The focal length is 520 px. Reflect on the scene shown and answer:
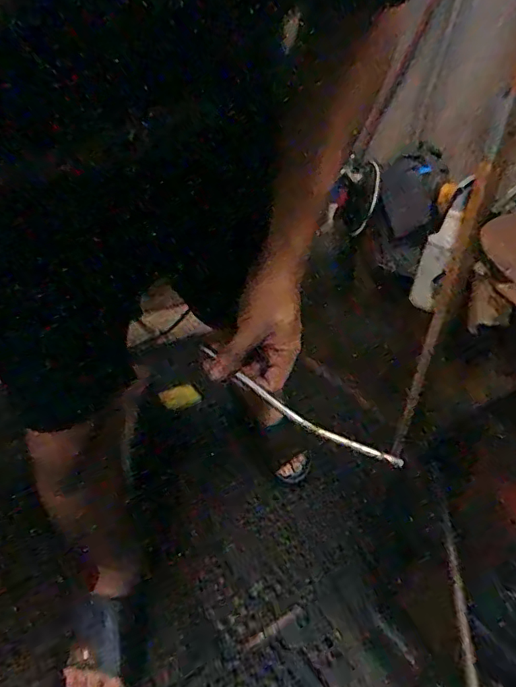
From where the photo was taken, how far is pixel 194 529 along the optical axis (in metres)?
1.02

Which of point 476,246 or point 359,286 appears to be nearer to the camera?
point 476,246

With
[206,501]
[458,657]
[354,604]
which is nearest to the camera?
[458,657]

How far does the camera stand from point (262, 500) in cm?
109.2

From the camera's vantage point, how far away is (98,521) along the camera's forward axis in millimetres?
927

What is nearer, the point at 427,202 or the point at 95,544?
the point at 95,544

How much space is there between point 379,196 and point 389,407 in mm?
492

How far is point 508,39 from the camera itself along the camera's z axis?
1.01 meters

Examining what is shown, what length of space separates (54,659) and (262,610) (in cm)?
35.5

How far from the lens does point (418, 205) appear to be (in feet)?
3.84

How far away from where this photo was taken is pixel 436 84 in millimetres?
1128

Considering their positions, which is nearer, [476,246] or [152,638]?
[152,638]

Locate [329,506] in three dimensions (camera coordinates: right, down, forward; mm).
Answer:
(150, 340, 1083)

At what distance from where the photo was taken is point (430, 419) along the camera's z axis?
3.643ft

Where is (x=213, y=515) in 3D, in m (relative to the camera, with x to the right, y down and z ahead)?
(-0.090, 0.349, 1.048)

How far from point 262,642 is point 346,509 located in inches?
12.10

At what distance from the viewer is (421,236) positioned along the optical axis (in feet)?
3.81

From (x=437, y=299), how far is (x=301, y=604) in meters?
0.68

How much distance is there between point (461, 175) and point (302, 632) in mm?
955

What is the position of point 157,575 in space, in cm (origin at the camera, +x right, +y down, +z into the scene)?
(-18.0, 41.5, 92.7)

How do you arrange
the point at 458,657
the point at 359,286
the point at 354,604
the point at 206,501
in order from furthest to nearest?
the point at 359,286
the point at 206,501
the point at 354,604
the point at 458,657

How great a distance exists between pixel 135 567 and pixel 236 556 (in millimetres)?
196

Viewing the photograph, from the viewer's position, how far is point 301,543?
1033 mm
